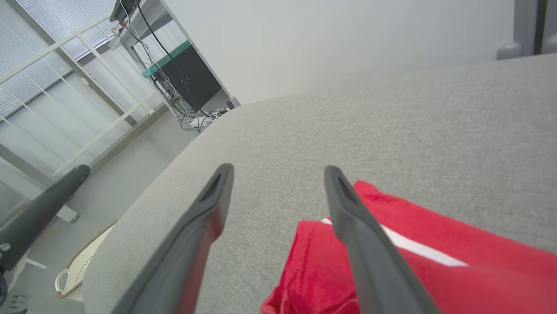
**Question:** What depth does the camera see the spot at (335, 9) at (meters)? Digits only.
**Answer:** 0.575

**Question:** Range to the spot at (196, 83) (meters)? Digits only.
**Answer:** 1.869

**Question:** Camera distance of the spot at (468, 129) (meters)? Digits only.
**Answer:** 0.194

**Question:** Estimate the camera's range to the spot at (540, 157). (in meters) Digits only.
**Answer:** 0.148

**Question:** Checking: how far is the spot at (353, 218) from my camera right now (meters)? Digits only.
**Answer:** 0.075

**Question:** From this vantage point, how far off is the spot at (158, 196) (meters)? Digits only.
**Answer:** 0.409

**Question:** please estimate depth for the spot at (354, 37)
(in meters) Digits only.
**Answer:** 0.597

